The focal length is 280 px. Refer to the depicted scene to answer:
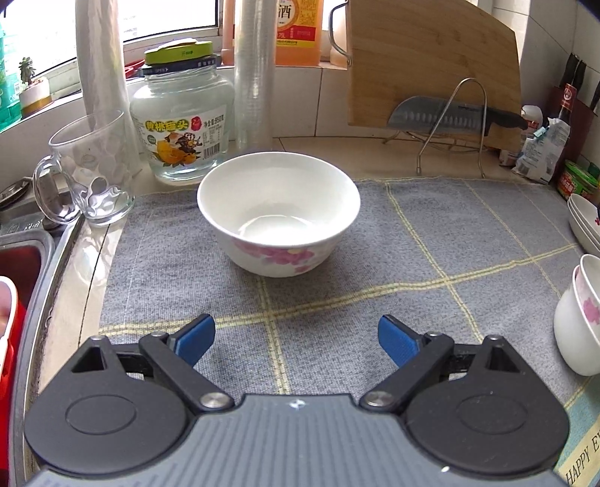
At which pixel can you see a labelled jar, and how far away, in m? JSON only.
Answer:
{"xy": [182, 120], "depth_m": 0.223}

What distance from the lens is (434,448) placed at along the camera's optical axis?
3.6 centimetres

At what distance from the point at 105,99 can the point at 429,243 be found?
358mm

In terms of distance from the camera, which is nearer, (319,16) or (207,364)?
(207,364)

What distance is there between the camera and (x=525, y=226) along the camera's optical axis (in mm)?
283

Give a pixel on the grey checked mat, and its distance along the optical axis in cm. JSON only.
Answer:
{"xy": [431, 239], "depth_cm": 24.4}

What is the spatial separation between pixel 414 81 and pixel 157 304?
0.363m

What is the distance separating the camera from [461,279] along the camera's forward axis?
0.690 feet

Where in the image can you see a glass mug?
[88, 172]

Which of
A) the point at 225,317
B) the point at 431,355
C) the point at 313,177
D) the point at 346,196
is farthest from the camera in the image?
the point at 313,177

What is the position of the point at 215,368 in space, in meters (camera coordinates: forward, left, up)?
(0.148, 0.048, -0.068)

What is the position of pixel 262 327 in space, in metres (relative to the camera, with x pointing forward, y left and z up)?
(0.170, 0.021, -0.047)

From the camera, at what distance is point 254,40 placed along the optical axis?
227 millimetres

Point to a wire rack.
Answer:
(449, 118)

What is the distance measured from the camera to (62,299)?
16.4 centimetres

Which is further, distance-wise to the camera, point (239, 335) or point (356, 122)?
point (356, 122)

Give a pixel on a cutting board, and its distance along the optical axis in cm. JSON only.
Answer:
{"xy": [431, 64], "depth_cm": 27.4}

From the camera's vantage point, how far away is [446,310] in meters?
0.187

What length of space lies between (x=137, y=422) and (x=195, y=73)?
273mm

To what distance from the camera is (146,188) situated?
269mm

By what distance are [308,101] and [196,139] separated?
183 millimetres

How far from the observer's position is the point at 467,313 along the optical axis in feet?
0.606
